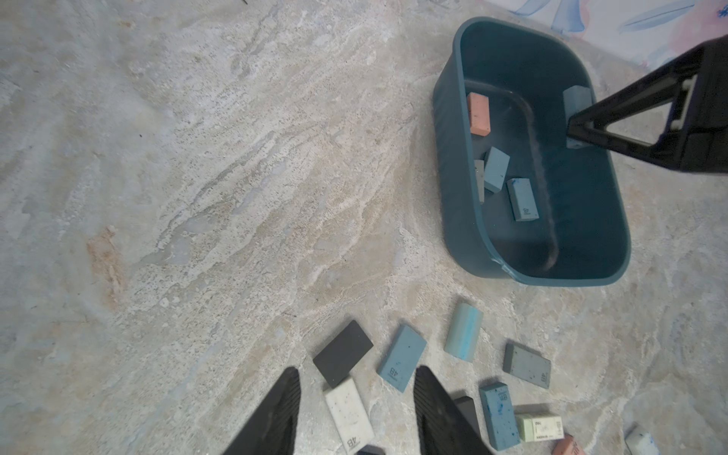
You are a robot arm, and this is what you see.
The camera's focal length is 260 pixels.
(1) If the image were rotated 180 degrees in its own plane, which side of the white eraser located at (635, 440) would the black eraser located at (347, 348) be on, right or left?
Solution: Right
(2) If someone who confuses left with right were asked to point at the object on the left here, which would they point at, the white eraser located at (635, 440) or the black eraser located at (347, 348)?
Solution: The white eraser
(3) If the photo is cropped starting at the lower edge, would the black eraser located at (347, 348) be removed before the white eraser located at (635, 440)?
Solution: No
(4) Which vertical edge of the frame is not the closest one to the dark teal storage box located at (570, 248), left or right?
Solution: Left
